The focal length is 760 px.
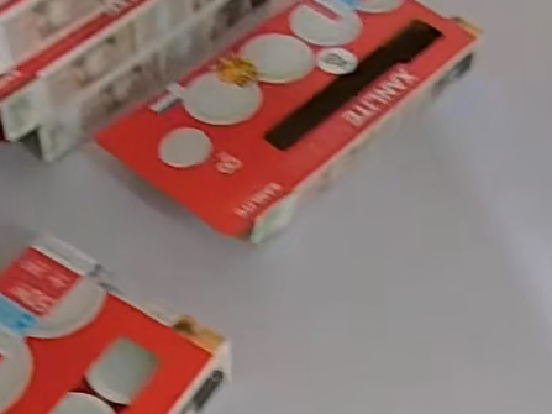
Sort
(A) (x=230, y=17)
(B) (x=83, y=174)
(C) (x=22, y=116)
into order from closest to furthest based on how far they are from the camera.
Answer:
(C) (x=22, y=116)
(B) (x=83, y=174)
(A) (x=230, y=17)

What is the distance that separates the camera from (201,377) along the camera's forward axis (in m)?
0.549

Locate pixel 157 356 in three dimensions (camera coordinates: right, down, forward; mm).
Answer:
(-86, 108, 559)

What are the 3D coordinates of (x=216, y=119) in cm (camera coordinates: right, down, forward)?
(-5.6, -8.4, 72.7)

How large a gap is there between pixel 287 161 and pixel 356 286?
0.148 meters

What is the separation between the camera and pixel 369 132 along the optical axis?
2.376 feet

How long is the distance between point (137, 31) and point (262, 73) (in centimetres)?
13.1

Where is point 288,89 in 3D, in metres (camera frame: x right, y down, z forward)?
(0.012, -0.117, 0.757)

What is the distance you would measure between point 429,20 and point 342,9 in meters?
0.097

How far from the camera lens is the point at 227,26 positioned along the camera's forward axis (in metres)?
0.899

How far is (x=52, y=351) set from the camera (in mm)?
555

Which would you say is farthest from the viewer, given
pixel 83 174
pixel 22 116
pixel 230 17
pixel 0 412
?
pixel 230 17

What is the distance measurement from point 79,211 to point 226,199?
0.153m

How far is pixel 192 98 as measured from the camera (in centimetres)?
74.3

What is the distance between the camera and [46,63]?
2.239 ft

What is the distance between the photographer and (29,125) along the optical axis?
690 millimetres

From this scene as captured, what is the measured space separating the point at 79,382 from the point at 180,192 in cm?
19.7

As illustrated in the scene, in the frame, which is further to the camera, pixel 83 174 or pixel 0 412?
pixel 83 174

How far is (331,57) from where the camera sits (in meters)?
0.791

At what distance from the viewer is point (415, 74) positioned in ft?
2.549

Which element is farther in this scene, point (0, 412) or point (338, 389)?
point (338, 389)

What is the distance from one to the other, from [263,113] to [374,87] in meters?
0.119

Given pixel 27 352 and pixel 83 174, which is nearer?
pixel 27 352
